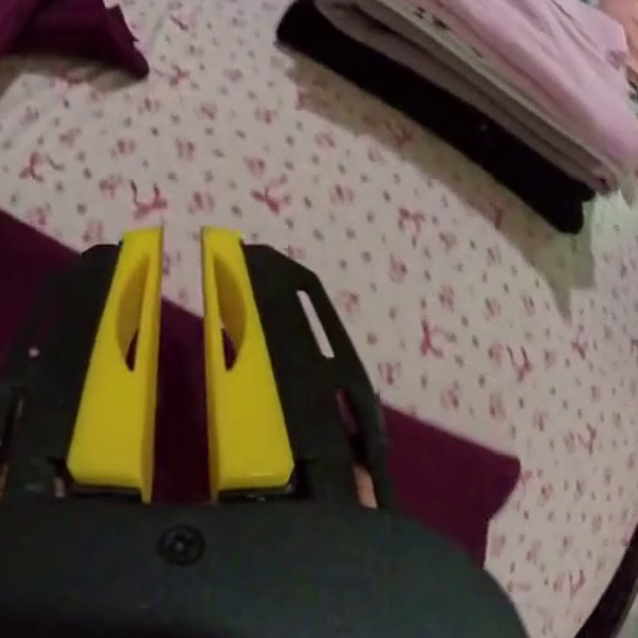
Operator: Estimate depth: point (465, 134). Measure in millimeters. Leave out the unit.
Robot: 365
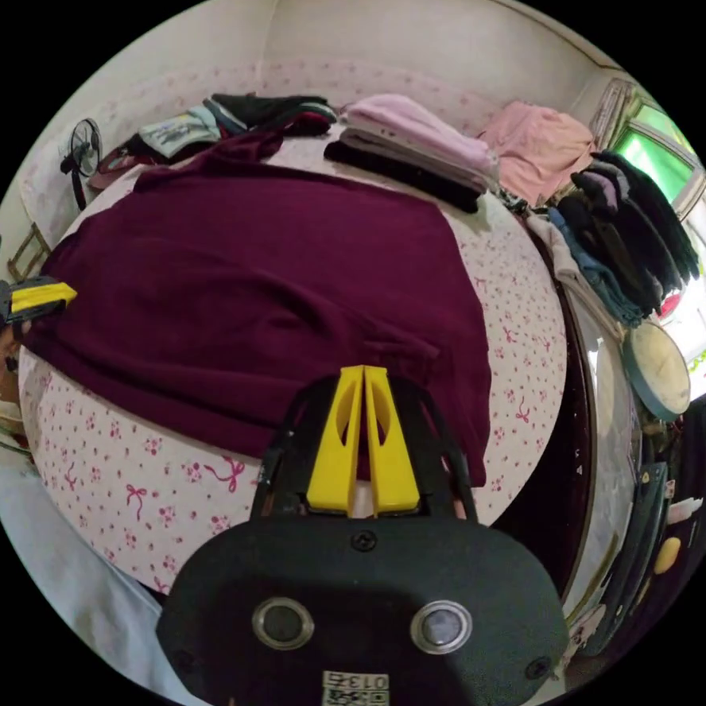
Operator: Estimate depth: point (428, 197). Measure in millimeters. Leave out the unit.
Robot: 423
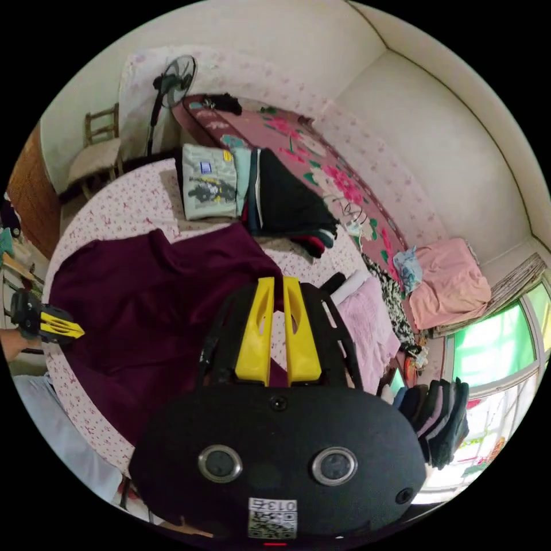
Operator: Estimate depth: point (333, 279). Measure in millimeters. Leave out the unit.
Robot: 621
